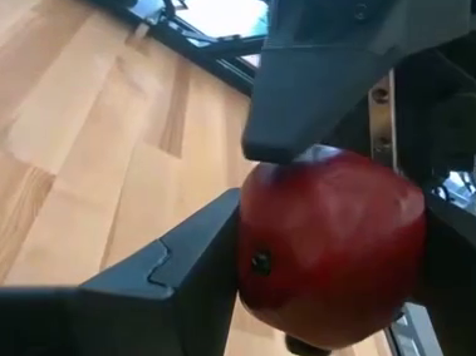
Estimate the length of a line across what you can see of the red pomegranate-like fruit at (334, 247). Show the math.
True span ~ 3.9 cm
Edges: (239, 243), (422, 252)
Apparent span = sqrt((422 - 239)**2 + (252 - 243)**2) = 183 px
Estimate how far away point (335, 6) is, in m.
0.115
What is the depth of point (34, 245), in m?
0.229
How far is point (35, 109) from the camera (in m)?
0.303
